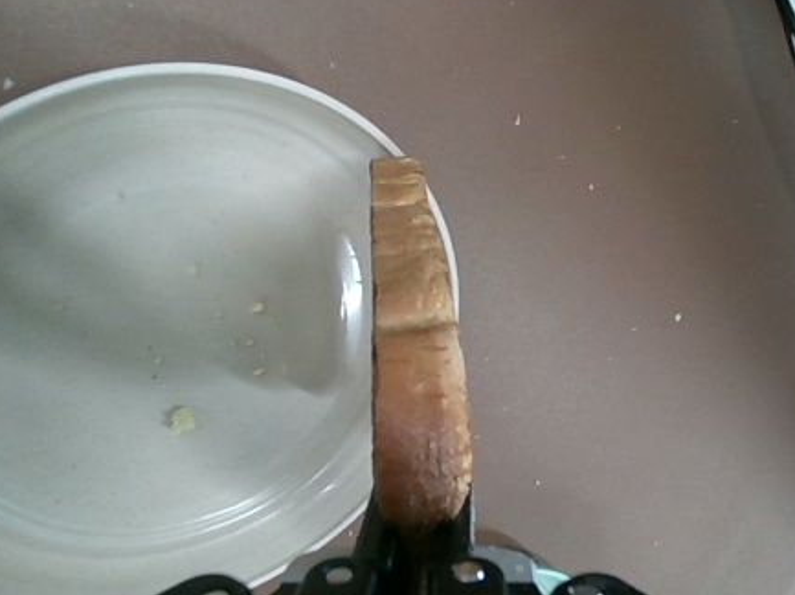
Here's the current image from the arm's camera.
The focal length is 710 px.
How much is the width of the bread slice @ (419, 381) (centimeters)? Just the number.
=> 1.6
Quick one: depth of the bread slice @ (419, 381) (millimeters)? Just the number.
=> 128
